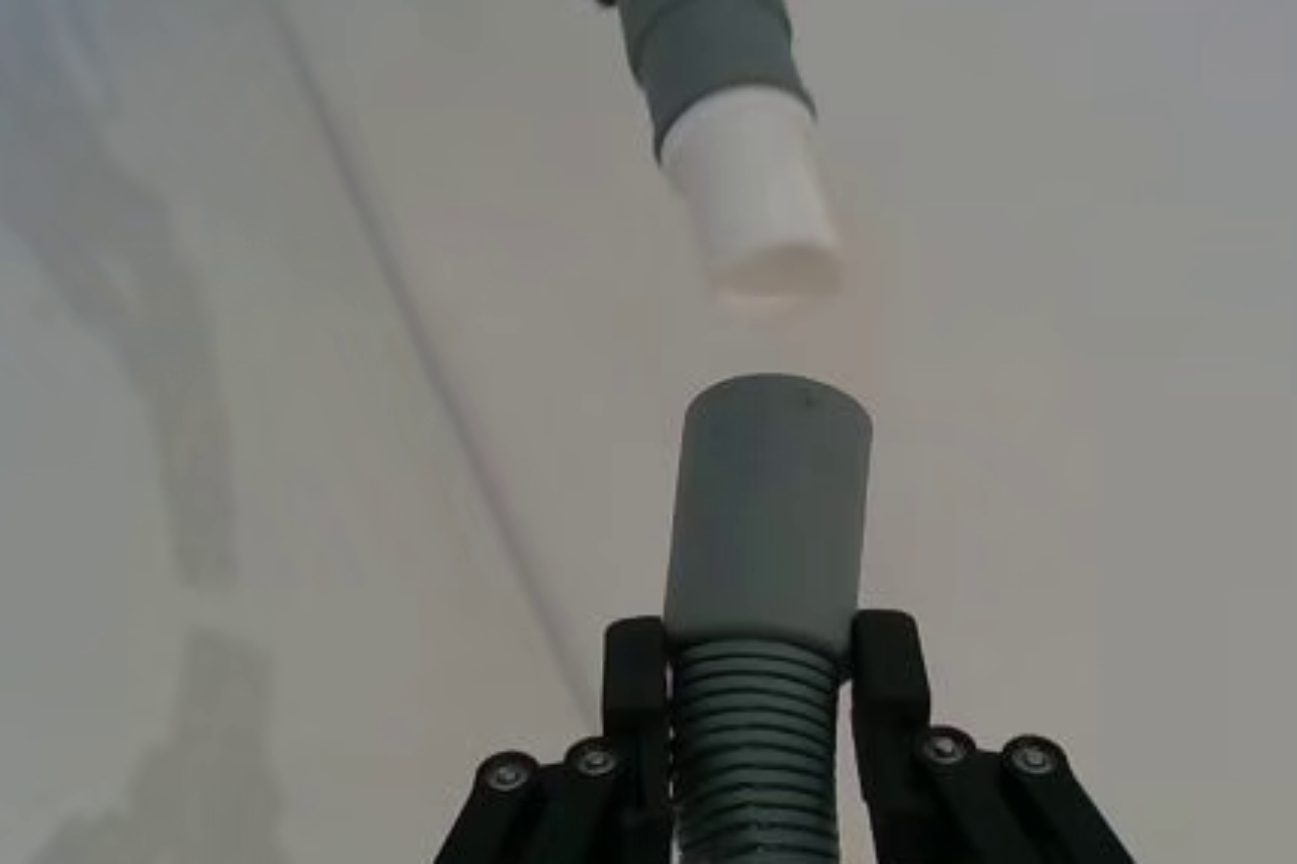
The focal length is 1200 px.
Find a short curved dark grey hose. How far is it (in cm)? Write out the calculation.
Location: (792, 638)
Opposite edges: (669, 638), (848, 648)
Size in the image = √((848 − 669)² + (648 − 638)²) = 179 px
Physical size ≈ 2.4 cm
Depth = focal length × physical size ÷ size in the image = 1200 × 2.4 ÷ 179 = 16.1 cm
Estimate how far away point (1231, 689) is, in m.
0.472
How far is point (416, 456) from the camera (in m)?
0.524
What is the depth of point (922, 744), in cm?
15.1
